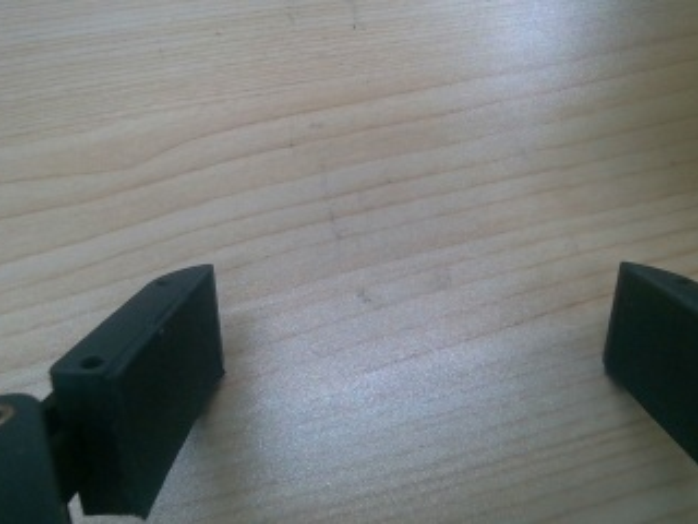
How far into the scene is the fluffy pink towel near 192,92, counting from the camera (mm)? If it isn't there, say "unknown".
unknown

